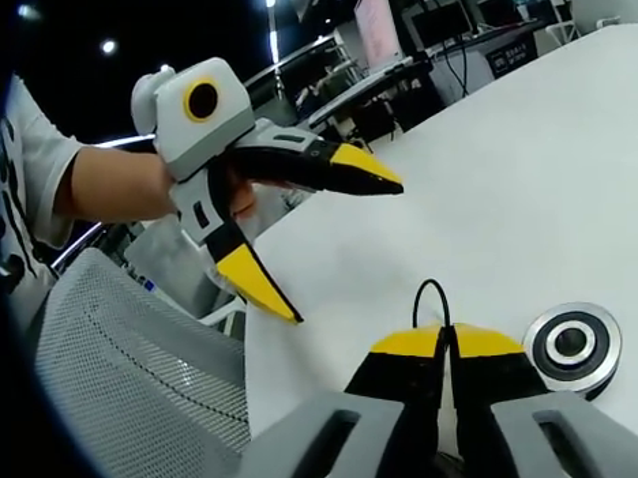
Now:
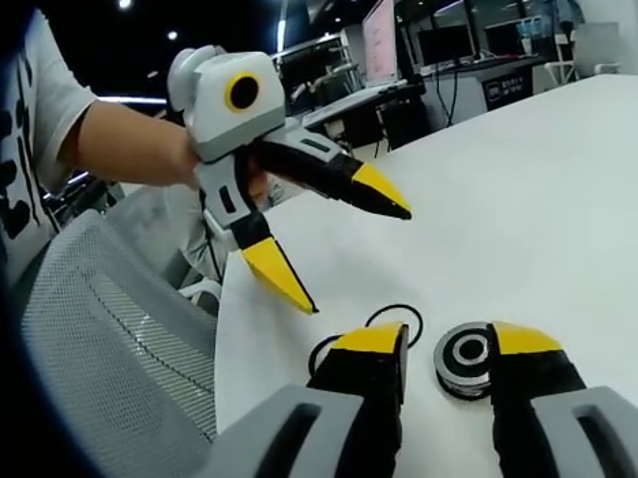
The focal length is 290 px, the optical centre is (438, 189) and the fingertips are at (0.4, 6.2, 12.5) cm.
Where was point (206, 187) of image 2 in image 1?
[181, 206]
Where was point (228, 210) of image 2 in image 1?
[202, 225]
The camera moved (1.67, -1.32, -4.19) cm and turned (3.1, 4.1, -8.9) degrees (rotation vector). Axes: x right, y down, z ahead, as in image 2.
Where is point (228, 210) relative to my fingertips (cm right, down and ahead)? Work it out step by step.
Match in image 1: (202, 225)
Lens distortion: too large to triangulate
Depth ≈ 14.3 cm
Right of the camera ≈ -12.8 cm
Down from the camera ≈ 1.3 cm
Offset = (right, down, depth) − fingertips = (-12.8, 1.3, 14.3) − (0.4, 6.2, 12.5) = (-13.2, -4.9, 1.8) cm
Between the fingers? no
